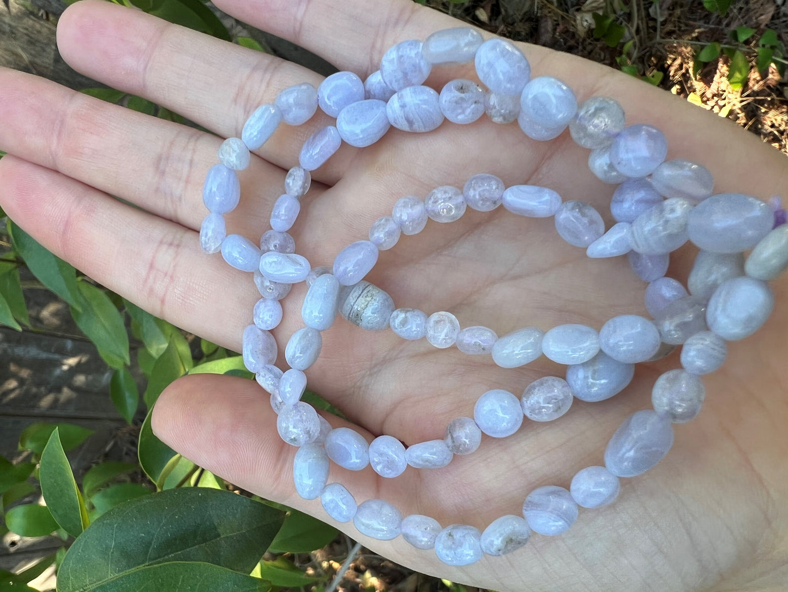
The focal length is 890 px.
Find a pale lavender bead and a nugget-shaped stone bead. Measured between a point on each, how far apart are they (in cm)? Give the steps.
Pale lavender bead: at (638, 443), depth ≈ 17.0 cm
Nugget-shaped stone bead: at (729, 223), depth ≈ 16.4 cm
Offset across the image ≈ 4.4 cm
Depth offset = 17.0 − 16.4 = 0.6 cm
Straight-line distance = √(offset across the image² + depth offset²) = √(4.4² + 0.6²) = 4.4 cm
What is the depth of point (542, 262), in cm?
20.2
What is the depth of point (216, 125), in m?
0.221
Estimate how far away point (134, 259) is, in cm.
20.9
